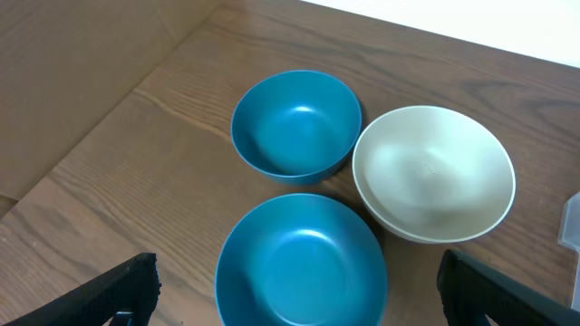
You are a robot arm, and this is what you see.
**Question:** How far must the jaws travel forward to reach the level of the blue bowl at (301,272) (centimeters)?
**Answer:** 18.0 centimeters

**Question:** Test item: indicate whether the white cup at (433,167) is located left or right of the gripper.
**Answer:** right

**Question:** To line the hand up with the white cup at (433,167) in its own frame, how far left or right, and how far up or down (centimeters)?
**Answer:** 18.7 centimeters to the right and 10.4 centimeters down

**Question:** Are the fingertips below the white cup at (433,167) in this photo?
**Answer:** yes

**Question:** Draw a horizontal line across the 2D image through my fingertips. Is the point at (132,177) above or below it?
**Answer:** above

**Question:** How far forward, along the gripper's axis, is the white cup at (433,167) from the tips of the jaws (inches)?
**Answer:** 10.9 inches

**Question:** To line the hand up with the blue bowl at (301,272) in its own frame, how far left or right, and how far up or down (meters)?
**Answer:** 0.010 meters to the right and 0.191 meters down

